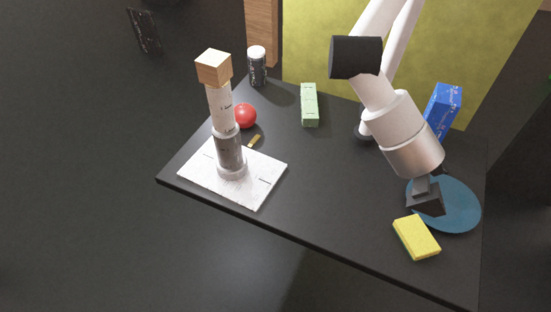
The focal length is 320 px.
the book at (241, 188) farther than the can at (221, 107) by - 149 mm
which farther the spot at pixel (433, 166) or the block at (214, 67) - the block at (214, 67)
distance from camera to the spot at pixel (524, 291) - 1495 mm
nearer the camera, the spot at pixel (445, 216) or the box at (309, 105) - the spot at pixel (445, 216)
line length the box at (309, 105) to the block at (214, 67) - 458 mm
straight-line distance the can at (221, 107) to the spot at pixel (433, 166) - 436 mm
nearest pick (the spot at pixel (394, 229), the spot at pixel (410, 113)) - the spot at pixel (410, 113)
